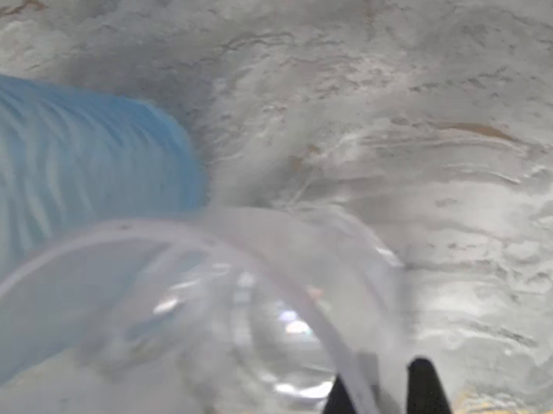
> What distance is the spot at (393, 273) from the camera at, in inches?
6.7 inches
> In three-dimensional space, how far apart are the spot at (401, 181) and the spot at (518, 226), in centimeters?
3.8 centimeters
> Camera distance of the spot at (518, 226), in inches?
5.9 inches
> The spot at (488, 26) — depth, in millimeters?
148 millimeters
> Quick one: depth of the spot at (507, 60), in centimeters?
14.7 centimeters
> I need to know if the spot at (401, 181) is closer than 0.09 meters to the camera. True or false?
false
